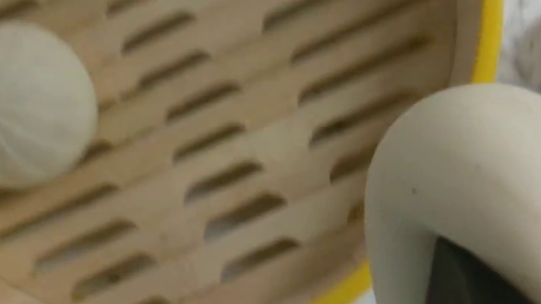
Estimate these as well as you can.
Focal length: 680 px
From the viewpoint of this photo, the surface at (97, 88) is 22.5 centimetres away.
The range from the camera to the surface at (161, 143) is 22.6 centimetres.
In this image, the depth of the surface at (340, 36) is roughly 22.7 centimetres.
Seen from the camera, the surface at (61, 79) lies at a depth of 19.9 centimetres.
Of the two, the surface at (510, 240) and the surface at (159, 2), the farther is the surface at (159, 2).
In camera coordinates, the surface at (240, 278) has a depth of 22.6 centimetres.
